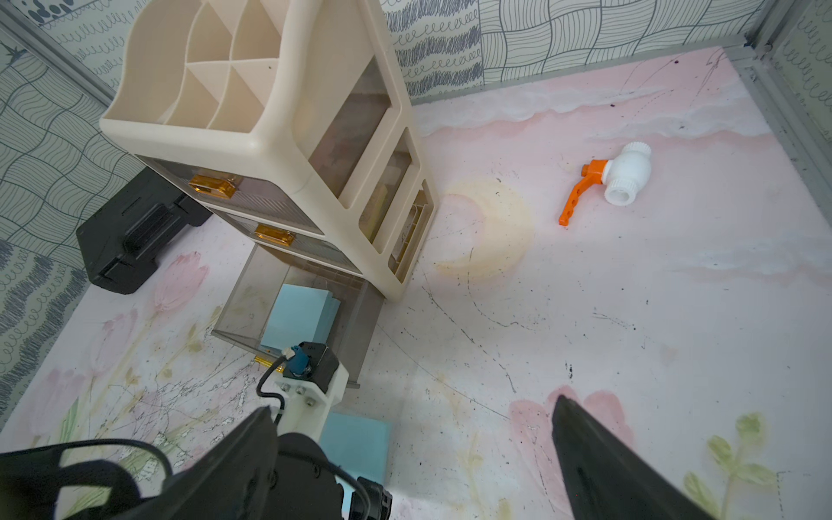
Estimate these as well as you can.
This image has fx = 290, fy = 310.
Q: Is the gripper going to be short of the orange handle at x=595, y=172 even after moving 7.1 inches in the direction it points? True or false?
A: true
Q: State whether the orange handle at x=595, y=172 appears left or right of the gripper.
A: right
